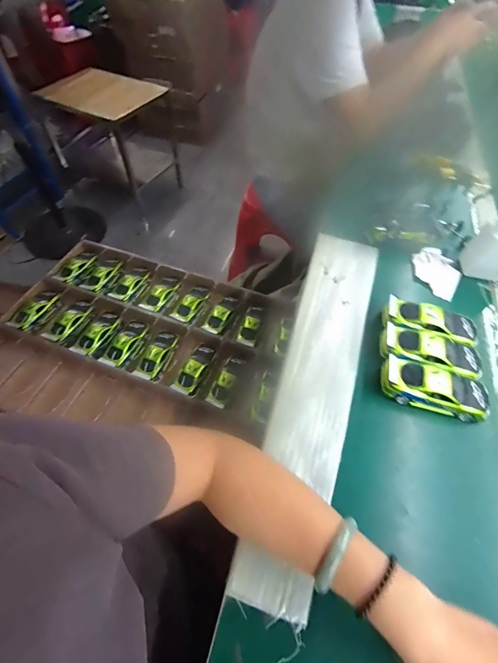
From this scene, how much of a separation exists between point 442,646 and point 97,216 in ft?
5.805

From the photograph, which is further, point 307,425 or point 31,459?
point 307,425

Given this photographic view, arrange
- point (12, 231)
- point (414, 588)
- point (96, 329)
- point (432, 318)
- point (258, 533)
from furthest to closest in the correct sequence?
point (12, 231), point (96, 329), point (432, 318), point (258, 533), point (414, 588)

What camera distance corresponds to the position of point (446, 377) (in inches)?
15.62

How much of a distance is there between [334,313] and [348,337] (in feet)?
0.148

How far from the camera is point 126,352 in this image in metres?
0.672

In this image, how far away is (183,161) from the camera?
72.32 inches

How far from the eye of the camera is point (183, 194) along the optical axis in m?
1.892

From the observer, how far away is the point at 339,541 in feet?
0.879

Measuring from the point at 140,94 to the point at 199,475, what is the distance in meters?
1.671

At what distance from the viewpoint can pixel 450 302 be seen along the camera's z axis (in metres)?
0.513

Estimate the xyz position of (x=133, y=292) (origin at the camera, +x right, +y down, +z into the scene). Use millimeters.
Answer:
(-281, -96, 768)

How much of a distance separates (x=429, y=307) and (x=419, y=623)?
0.353 metres

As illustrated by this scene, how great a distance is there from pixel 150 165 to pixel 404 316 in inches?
60.77

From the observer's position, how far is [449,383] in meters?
0.392

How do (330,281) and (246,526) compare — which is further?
(330,281)

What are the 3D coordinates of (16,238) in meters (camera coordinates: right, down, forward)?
(-1.153, -0.463, 1.566)

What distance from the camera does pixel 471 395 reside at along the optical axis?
39.0 cm

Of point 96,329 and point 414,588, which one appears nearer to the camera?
point 414,588

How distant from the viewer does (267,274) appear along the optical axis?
44.02 inches

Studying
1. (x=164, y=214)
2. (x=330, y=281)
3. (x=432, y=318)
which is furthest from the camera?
(x=164, y=214)

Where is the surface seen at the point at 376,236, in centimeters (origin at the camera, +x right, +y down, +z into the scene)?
(22.6, -17.0, 56.1)

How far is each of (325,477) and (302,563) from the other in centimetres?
9.0
